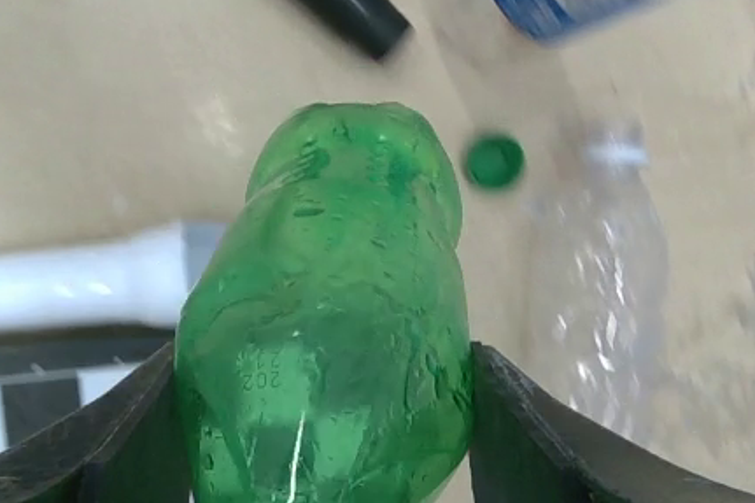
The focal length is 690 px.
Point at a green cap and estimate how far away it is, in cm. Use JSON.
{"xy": [493, 160], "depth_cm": 35.8}
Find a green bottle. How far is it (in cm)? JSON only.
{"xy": [324, 368], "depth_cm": 10.9}
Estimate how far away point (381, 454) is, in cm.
10.7
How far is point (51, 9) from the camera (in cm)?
31.1
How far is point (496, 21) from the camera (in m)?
0.353
